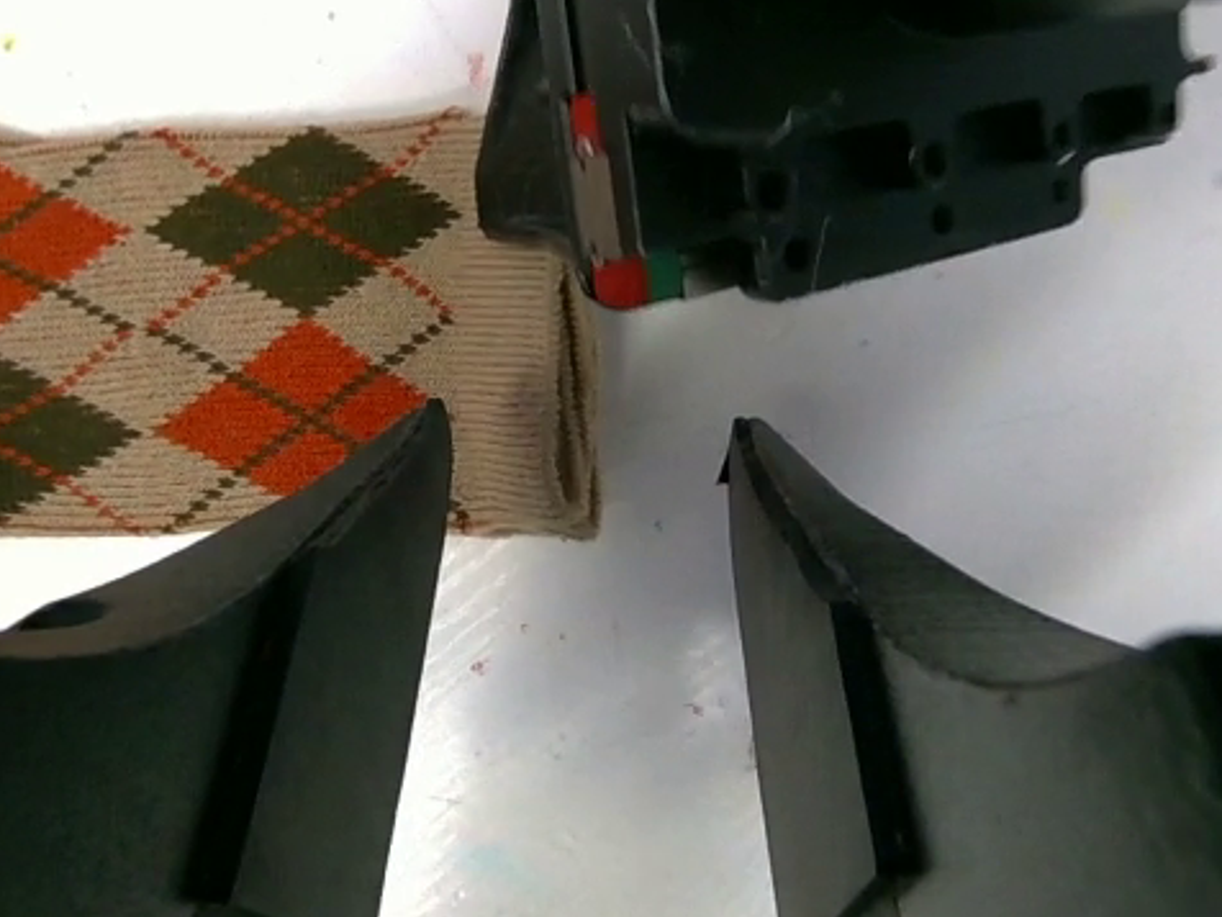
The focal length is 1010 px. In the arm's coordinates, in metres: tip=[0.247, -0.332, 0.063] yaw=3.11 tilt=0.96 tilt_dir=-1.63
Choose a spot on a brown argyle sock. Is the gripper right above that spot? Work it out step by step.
Brown argyle sock: pixel (137, 330)
Going straight down, the gripper lands at: (590, 427)
Error right in the image ≈ -0.087 m
Error up in the image ≈ 0.017 m
Image right, in the arm's axes = (cos(yaw), sin(yaw)) = (cos(3.11), sin(3.11)) = (-1.000, 0.032)
Image up, in the arm's axes = (-sin(yaw), cos(yaw)) = (-0.032, -1.000)
Move = error right * image right + error up * image up = -0.087 * (-1.000, 0.032) + 0.017 * (-0.032, -1.000) = (0.086, -0.020) m
New position = tip + move = (0.247, -0.332) + (0.086, -0.020) = (0.333, -0.352) m
Distance to move = sqrt(0.086^2 + (-0.020)^2) = 0.088 m
Lined up (within 0.02 m)? 0.088 >= 0.02, so no
